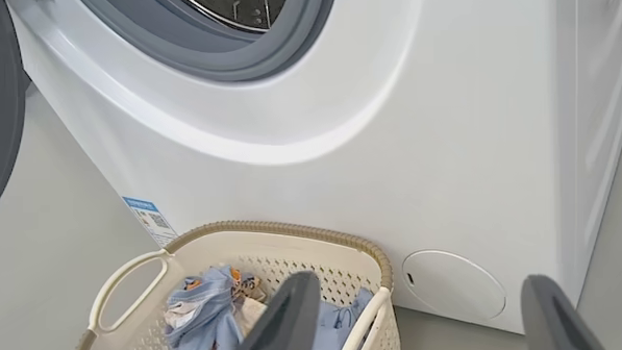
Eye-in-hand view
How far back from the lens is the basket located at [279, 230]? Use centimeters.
~54.2 cm.
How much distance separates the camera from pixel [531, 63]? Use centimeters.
~28.8 cm.
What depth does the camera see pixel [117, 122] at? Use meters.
~0.588 m.
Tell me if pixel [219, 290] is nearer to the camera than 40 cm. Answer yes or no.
No.
